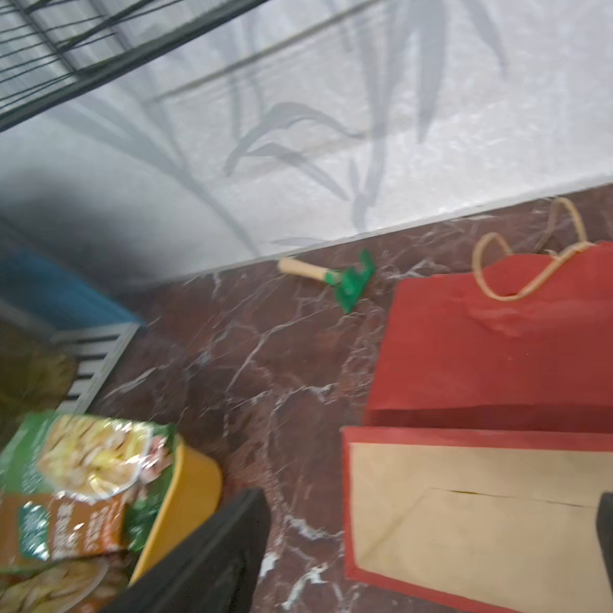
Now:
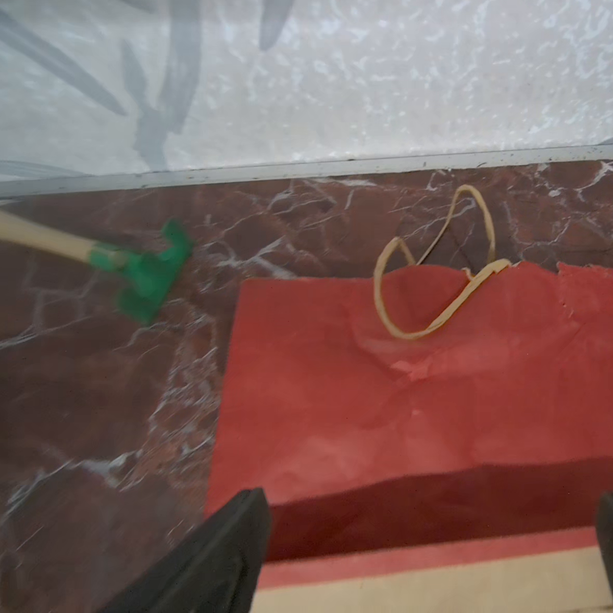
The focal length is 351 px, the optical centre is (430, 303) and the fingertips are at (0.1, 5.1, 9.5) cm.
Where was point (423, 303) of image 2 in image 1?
[516, 279]
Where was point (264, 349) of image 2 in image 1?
[407, 321]
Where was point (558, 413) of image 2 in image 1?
out of view
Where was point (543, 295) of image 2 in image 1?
out of view
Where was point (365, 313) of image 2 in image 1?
[474, 293]
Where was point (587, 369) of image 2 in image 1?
out of view
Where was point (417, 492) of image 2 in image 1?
[509, 417]
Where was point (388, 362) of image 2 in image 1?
[490, 325]
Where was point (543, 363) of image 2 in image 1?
out of view
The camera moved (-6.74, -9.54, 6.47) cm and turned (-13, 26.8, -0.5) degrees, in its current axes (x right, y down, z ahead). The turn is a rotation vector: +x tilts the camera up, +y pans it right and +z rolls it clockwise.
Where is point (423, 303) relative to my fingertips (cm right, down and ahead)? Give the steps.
Same point in image 1: (516, 279)
Lens distortion: small
Without the rotation = (516, 279) rotated by (13, -26.8, 0.5) degrees = (349, 195)
Disparity in y = 195 - 303 = -108 px
Pixels from centre = 195 - 303 = -108 px
Depth = (focal length * move down - pixels from centre * move ahead) / disparity = (351 * (-9.54) - (-108) * 6.47) / (-108) = (-3348.54 - (-698.76)) / (-108) = -2649.78 / (-108) = 24.5 cm
Right of the camera = (x - centre x) * depth / focal length = (423 - 430) * 24.5 / 351 = -0.5 cm
Down from the camera = (y - centre y) * depth / focal length = (303 - 303) * 24.5 / 351 = 0.0 cm
From the fingertips = (right, down, depth) - fingertips = (-0.5, 0.0, 24.5) - (0.1, 5.1, 9.5) = (-0.6, -5.1, 15.0) cm
Between the fingers? no
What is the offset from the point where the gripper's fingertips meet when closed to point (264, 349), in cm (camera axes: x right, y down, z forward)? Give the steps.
Same point in image 1: (407, 321)
Lens distortion: small
Without the rotation = (407, 321) rotated by (13, -26.8, 0.5) degrees = (220, 234)
Disparity in y = 234 - 349 = -115 px
Pixels from centre = 234 - 303 = -69 px
Depth = (focal length * move down - pixels from centre * move ahead) / disparity = (351 * (-9.54) - (-69) * 6.47) / (-115) = (-3348.54 - (-446.43)) / (-115) = -2902.11 / (-115) = 25.2 cm
Right of the camera: about -11.9 cm
Down from the camera: about 3.1 cm
From the fingertips = (right, down, depth) - fingertips = (-11.9, 3.1, 25.2) - (0.1, 5.1, 9.5) = (-12.0, -2.0, 15.7) cm
Between the fingers? no
